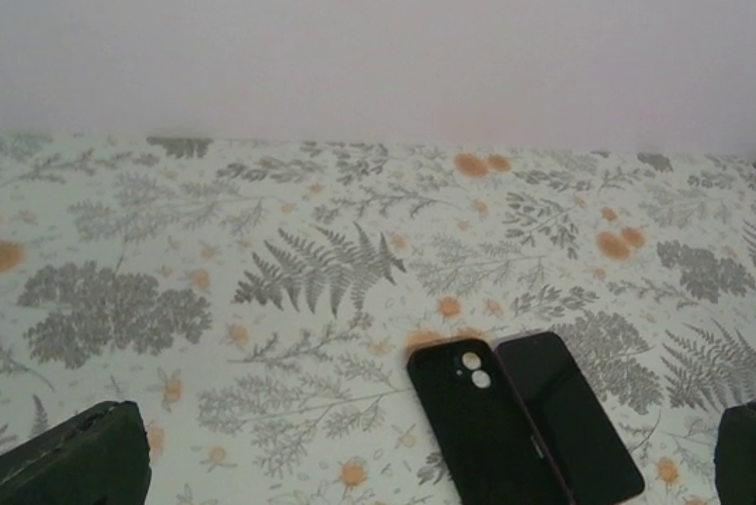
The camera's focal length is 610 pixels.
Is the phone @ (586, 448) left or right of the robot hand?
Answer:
That's right.
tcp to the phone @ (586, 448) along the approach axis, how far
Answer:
Around 281 mm to go.
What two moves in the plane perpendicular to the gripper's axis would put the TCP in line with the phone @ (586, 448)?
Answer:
Shift 123 mm to the right and 292 mm down.
